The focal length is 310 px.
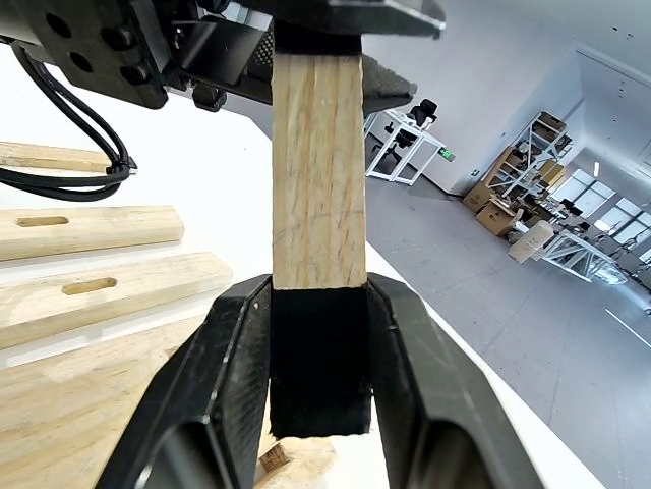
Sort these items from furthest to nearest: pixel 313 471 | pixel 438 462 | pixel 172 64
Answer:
pixel 313 471
pixel 172 64
pixel 438 462

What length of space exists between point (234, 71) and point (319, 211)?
0.065m

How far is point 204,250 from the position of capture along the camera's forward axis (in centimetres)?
33.0

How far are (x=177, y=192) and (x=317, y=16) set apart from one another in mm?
347

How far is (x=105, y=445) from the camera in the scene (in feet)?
0.495

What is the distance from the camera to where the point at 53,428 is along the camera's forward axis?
14.5cm

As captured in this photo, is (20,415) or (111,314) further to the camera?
(111,314)

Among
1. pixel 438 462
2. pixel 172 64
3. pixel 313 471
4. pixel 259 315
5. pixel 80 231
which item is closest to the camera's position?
pixel 438 462

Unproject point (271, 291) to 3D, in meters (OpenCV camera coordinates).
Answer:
(-0.015, 0.008, 0.091)

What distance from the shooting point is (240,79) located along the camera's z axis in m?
0.112

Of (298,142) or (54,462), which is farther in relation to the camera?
(54,462)

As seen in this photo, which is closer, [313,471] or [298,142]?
[298,142]

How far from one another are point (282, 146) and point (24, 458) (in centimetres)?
17.4

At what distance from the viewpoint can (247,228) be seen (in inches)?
15.68

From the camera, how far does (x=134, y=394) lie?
0.570 ft

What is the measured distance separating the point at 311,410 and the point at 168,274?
20.7 cm

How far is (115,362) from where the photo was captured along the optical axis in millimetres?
181

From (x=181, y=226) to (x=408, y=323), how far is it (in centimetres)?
29.5

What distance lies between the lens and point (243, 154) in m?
0.559

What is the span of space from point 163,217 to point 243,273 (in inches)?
3.74

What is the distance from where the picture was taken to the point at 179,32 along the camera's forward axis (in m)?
0.106

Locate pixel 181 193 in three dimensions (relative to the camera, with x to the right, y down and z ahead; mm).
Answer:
(-173, -88, 382)

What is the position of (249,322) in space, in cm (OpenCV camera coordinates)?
(-1.7, 1.3, 7.1)
